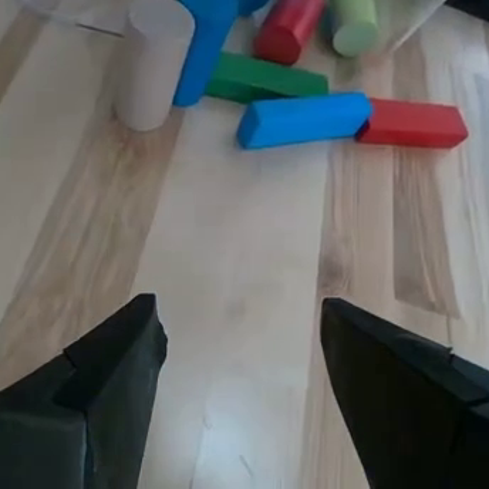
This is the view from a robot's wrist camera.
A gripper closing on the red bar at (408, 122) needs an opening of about 2.7 centimetres.
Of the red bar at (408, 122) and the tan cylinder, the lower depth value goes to the tan cylinder.
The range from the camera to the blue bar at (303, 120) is 25.0 centimetres.
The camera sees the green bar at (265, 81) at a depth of 26.4 centimetres.
